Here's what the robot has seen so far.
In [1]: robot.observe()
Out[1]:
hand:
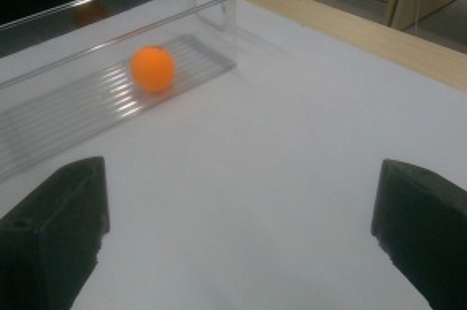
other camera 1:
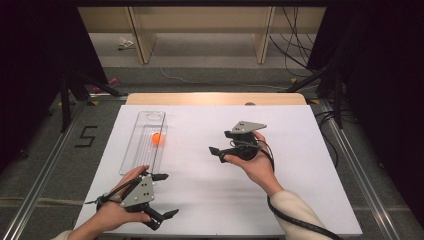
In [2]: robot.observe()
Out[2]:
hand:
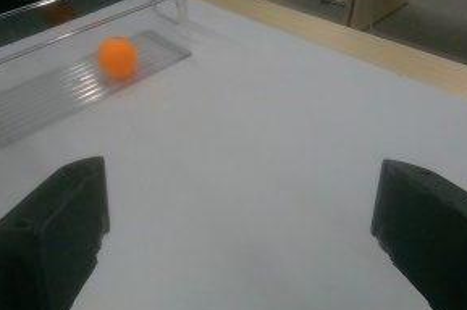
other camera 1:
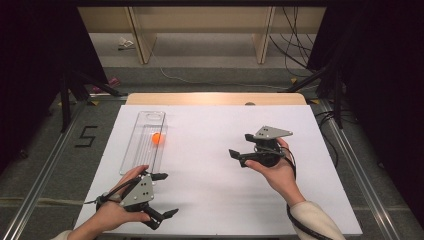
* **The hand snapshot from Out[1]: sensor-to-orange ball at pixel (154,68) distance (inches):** 12
